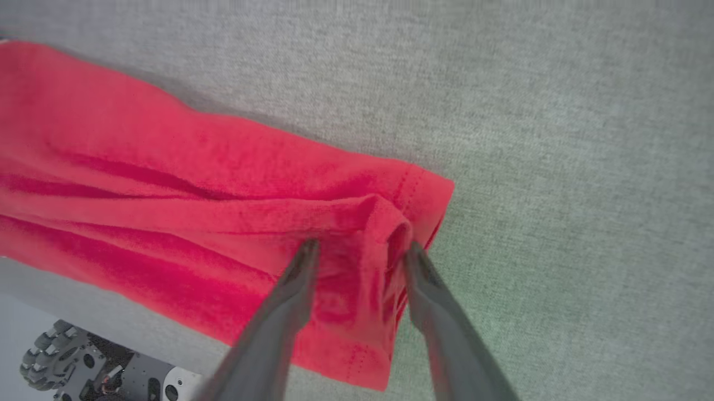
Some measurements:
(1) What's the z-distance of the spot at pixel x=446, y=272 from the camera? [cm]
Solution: 11.1 centimetres
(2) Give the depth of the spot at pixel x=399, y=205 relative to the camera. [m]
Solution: 0.105 metres
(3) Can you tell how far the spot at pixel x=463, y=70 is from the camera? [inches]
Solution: 4.1 inches
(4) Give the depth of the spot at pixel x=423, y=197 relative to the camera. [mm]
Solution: 104 millimetres
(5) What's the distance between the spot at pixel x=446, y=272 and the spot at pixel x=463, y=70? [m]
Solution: 0.078 metres
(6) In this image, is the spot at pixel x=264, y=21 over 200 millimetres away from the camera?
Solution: no
